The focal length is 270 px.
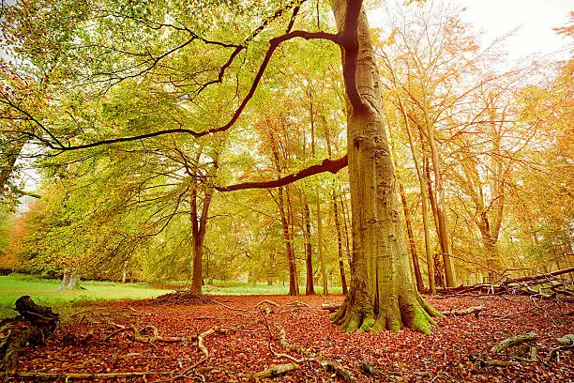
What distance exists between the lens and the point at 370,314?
426 cm

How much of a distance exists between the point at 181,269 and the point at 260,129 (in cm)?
773

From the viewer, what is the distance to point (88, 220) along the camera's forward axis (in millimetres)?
7207

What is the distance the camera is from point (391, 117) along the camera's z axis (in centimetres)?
1273

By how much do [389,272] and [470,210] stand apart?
1418 centimetres

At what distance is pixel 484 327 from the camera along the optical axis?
394 cm

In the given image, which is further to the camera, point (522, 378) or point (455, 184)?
point (455, 184)

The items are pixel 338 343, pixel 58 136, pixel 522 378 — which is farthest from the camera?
pixel 58 136

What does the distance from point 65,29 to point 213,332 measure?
5.78m

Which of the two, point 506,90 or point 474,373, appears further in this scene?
point 506,90

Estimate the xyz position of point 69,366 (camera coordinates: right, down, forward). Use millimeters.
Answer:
(-2110, 1700, 2582)

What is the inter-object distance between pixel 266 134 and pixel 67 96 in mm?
9353

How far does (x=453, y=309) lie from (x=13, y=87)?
9.16 m

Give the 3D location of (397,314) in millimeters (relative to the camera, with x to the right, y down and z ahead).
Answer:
(1743, 1936, 4203)

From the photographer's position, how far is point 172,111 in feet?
22.1

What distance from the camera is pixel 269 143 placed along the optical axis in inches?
560

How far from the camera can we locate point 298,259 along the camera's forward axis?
1470cm

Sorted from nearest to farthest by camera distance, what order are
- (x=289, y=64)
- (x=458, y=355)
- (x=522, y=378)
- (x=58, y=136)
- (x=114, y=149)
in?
1. (x=522, y=378)
2. (x=458, y=355)
3. (x=58, y=136)
4. (x=114, y=149)
5. (x=289, y=64)

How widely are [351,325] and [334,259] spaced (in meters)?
10.5

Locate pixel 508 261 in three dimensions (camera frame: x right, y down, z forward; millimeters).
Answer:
(11980, 3774, 14352)

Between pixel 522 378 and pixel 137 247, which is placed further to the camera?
pixel 137 247

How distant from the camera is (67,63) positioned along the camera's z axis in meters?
4.94

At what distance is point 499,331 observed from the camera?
3.59 meters
